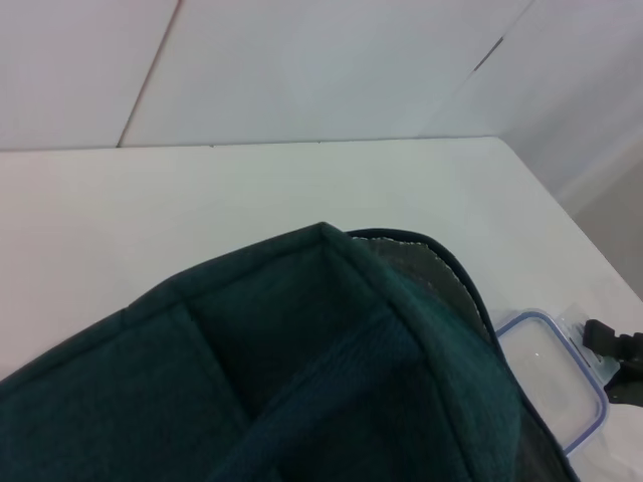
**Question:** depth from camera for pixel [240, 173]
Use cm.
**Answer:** Somewhere near 52.9 centimetres.

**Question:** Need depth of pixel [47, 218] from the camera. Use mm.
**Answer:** Around 397 millimetres.

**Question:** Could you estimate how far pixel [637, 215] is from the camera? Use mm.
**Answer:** Depth: 1659 millimetres.

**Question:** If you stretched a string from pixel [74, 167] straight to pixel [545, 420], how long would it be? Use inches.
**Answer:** Roughly 17.3 inches in a straight line.

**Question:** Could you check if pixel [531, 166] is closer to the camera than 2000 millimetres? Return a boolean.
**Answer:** true

